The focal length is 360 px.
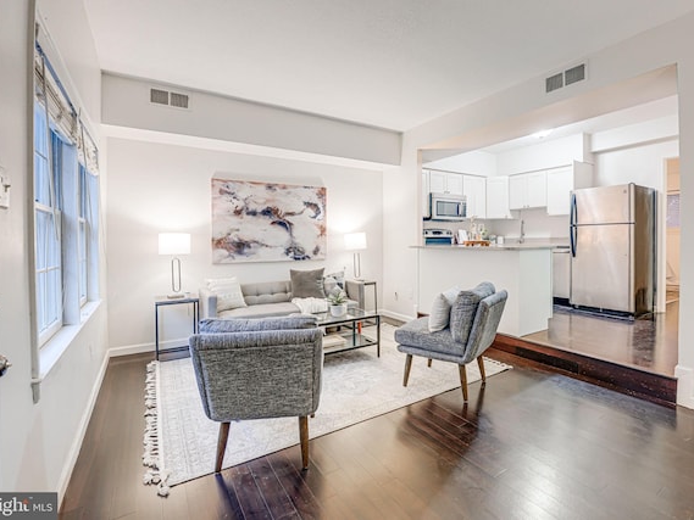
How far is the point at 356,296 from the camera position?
4960 mm

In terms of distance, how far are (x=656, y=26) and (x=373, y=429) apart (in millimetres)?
3676

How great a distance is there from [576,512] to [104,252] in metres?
4.31

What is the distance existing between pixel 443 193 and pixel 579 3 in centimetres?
372

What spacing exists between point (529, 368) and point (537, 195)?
12.6ft

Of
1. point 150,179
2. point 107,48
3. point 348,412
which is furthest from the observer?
point 150,179

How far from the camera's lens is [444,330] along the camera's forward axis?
293cm

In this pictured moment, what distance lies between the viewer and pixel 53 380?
1.81 metres

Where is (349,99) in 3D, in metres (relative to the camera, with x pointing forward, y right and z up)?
(4.16, 0.04, 1.85)

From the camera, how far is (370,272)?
583cm

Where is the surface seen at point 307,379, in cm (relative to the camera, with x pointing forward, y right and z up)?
(197, -21, -65)

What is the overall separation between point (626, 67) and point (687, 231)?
1.42 metres

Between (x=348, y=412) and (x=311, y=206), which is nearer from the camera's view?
(x=348, y=412)

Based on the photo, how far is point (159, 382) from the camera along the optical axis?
3.26 meters

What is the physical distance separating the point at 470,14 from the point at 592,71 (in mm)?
1369

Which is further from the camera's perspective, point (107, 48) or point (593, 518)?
point (107, 48)

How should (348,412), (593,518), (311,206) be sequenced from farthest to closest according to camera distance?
(311,206)
(348,412)
(593,518)

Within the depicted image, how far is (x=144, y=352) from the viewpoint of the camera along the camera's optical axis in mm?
4159

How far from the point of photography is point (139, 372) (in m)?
3.56

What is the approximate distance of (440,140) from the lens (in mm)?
4719

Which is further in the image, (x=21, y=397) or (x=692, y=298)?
(x=692, y=298)

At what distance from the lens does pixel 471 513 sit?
163 centimetres

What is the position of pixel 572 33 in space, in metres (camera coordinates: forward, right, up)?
(2.80, 1.80, 1.81)
